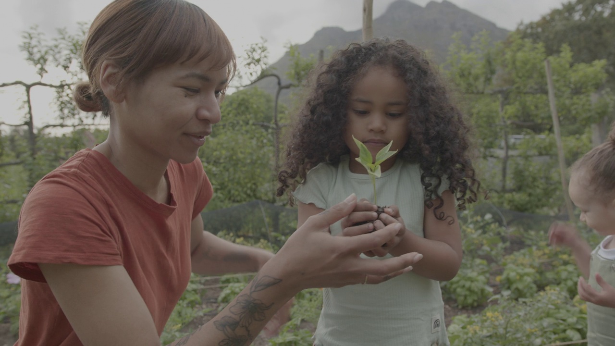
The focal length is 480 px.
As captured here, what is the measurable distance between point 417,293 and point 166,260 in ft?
2.58

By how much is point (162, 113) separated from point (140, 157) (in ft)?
0.70

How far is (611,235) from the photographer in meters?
1.89

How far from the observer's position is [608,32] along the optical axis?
21031 mm

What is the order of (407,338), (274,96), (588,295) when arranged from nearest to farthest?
1. (407,338)
2. (588,295)
3. (274,96)

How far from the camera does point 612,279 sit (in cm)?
185

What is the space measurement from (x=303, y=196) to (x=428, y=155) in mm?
423

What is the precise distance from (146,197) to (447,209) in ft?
3.01

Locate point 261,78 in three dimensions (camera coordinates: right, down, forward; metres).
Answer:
(-0.53, -1.11, 5.64)

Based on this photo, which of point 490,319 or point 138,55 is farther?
point 490,319

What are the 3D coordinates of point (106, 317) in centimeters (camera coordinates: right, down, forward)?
(-47, 34, 114)

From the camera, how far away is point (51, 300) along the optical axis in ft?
4.16

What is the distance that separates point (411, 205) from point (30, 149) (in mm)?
4879

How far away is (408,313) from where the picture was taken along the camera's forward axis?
1479 millimetres

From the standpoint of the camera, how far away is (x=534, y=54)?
21.8ft

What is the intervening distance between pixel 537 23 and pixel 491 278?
75.9 feet

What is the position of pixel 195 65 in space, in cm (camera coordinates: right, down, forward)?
(-30, -28, 128)

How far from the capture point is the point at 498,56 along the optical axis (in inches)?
255

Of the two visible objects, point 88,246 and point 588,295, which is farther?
point 588,295

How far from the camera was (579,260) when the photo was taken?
6.68 ft

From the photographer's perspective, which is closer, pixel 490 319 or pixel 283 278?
pixel 283 278

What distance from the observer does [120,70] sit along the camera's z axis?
1.26 m

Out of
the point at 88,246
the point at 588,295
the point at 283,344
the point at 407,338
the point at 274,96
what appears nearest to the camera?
the point at 88,246
